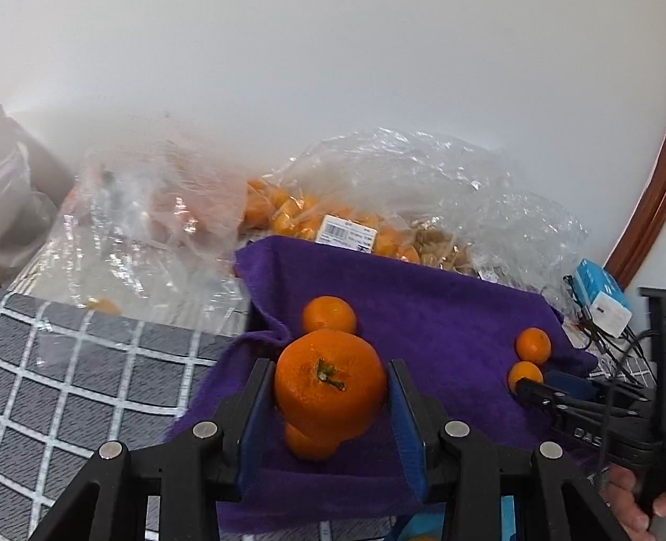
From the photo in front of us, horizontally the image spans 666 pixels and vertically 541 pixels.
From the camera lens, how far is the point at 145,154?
25.0 cm

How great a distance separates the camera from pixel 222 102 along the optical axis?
34.6 centimetres

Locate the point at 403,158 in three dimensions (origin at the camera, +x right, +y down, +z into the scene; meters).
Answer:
(0.078, -0.124, 0.338)

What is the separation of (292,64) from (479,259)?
32.0 cm

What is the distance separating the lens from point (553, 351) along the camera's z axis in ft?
0.952

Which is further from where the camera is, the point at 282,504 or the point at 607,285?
the point at 607,285

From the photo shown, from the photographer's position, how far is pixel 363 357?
10.9 centimetres

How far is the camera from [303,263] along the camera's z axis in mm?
284

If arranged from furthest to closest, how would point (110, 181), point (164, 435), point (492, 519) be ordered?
point (110, 181) → point (164, 435) → point (492, 519)

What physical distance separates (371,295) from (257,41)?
0.319 meters

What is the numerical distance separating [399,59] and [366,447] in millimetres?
403

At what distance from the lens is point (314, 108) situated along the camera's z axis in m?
0.363

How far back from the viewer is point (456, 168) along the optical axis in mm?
314

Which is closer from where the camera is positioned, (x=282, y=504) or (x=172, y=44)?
(x=282, y=504)

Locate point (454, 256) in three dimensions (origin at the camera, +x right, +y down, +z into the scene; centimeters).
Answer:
(14.0, -1.7, 35.5)

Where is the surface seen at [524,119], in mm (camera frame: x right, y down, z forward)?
(277, -223, 376)

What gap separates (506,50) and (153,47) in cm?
45.6

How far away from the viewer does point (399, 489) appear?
13.6 centimetres

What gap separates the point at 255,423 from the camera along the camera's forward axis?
0.080 meters

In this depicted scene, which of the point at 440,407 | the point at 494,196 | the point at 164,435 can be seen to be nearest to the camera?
the point at 440,407

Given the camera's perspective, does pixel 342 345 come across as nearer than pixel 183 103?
Yes

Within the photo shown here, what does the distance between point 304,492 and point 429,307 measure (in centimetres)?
22.9

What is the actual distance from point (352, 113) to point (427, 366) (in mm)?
304
